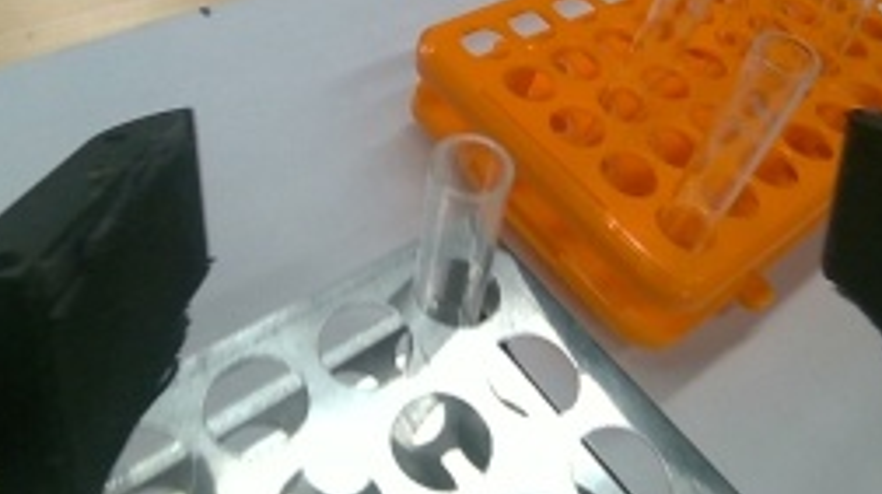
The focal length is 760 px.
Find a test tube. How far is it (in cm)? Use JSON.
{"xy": [470, 166], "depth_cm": 13.8}
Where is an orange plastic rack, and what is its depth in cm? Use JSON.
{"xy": [516, 57], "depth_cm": 25.5}
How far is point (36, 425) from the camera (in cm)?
6.5
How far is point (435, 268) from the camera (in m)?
0.15
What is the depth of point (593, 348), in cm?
15.5
